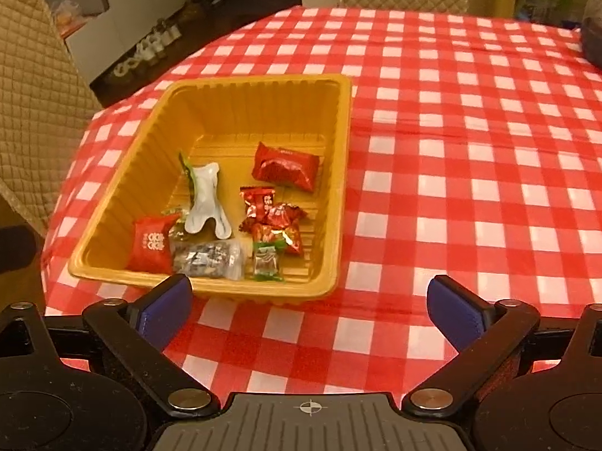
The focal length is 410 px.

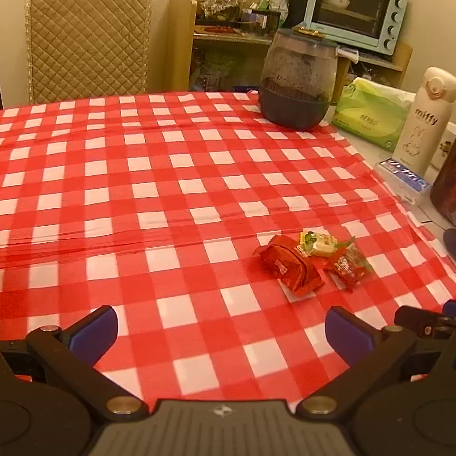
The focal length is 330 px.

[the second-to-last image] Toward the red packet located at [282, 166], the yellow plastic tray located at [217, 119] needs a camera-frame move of 3.3 inches to the right, 2.4 inches down and 3.3 inches back.
